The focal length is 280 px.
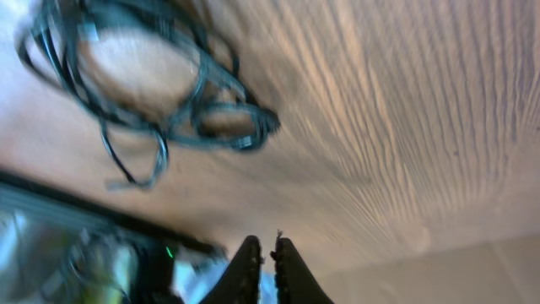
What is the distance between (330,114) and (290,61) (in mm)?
73

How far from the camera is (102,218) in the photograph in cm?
36.3

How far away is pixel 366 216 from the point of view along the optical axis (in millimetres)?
472

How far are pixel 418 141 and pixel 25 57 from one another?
0.36 metres

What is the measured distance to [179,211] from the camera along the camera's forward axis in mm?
404

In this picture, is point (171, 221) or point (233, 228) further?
point (233, 228)

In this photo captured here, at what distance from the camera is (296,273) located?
0.07 metres

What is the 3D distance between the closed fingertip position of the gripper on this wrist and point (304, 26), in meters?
0.15

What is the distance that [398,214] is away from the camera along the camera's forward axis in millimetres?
478

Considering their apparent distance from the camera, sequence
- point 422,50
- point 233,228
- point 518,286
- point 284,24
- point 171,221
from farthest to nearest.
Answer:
point 518,286, point 233,228, point 171,221, point 422,50, point 284,24

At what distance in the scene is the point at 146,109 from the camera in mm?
236

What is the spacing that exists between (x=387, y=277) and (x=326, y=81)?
2.319ft

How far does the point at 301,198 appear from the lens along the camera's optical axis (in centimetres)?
39.9

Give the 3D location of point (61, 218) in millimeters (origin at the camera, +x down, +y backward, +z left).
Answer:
(83, -344, 266)

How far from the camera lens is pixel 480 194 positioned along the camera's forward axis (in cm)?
43.3

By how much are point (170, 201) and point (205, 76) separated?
0.23m

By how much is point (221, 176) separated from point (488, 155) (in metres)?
0.33

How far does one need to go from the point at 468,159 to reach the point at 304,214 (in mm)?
240

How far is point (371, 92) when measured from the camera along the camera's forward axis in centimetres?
23.7

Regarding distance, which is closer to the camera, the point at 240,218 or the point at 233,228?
the point at 240,218

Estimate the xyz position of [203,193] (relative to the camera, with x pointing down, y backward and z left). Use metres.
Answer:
(0.055, -0.366, 0.090)

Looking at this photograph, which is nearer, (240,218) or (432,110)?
(432,110)

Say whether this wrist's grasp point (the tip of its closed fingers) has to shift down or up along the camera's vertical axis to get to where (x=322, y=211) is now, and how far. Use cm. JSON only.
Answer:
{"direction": "down", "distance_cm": 6.1}

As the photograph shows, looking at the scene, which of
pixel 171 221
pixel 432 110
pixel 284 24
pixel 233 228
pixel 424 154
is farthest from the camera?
pixel 233 228

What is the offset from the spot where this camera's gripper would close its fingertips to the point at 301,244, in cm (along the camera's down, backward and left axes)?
(15.9, -48.0, -6.5)

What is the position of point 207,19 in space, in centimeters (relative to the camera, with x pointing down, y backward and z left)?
(-8.6, -17.6, 4.1)

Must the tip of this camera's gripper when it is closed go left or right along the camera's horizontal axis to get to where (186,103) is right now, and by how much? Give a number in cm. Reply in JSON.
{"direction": "left", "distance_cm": 6.9}
